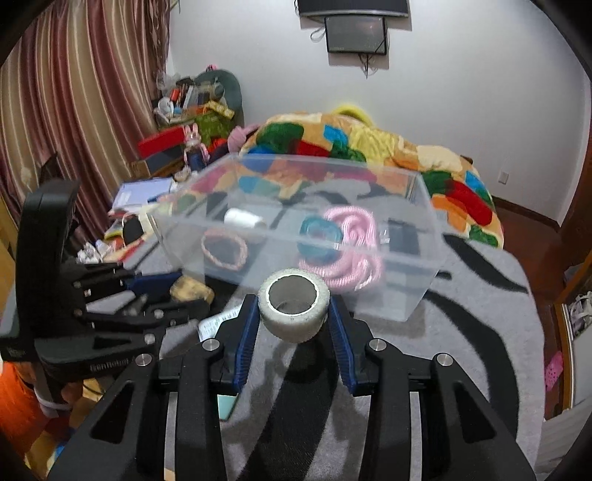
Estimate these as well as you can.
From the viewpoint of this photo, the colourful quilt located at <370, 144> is 722 mm away.
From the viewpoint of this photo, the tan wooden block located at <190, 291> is 185 mm away.
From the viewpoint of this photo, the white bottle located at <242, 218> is 253 mm away.
